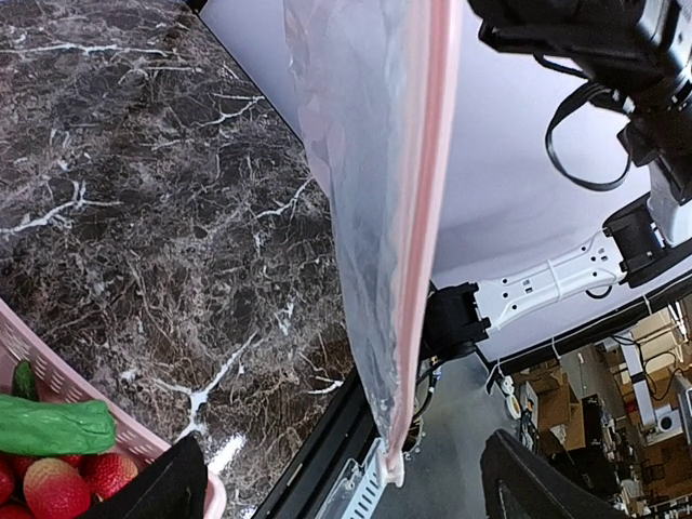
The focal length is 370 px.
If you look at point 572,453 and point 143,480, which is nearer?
point 143,480

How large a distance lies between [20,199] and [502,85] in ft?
2.111

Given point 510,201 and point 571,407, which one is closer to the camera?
point 510,201

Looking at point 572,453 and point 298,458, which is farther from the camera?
point 572,453

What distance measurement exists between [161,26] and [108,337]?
520 mm

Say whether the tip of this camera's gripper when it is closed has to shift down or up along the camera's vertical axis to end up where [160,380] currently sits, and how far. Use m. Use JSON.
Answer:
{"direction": "down", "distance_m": 0.049}

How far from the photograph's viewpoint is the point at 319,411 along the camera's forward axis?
0.387 metres

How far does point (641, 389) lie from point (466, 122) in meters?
0.591

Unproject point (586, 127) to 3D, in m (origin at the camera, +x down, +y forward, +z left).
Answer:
(-0.211, 0.467, -0.394)

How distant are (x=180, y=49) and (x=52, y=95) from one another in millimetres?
256

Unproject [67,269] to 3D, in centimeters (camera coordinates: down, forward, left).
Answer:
(0.8, 26.4, 23.4)

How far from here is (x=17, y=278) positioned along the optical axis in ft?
0.743

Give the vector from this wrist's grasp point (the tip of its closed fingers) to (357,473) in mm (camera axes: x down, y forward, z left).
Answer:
(185, 279, -21)

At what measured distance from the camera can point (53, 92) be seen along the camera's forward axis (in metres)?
0.308

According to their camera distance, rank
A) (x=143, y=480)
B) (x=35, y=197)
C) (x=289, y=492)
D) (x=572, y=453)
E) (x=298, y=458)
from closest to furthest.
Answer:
1. (x=143, y=480)
2. (x=35, y=197)
3. (x=289, y=492)
4. (x=298, y=458)
5. (x=572, y=453)

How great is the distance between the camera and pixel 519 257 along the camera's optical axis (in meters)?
0.615

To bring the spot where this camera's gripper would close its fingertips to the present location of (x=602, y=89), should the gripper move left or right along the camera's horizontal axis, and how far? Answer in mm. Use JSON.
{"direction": "right", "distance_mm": 112}

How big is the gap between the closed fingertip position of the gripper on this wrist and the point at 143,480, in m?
0.054

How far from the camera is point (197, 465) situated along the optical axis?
86 mm

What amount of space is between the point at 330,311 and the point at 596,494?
4000 mm

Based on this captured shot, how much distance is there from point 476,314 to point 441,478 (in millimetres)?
259

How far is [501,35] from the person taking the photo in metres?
0.115

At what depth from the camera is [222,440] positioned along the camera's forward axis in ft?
0.974

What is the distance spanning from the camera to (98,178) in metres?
0.321

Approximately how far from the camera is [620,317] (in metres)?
0.539

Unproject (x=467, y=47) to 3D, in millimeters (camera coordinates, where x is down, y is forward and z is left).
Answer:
(-339, 497, -208)

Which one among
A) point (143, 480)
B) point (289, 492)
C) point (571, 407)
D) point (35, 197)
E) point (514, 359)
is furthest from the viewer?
point (571, 407)
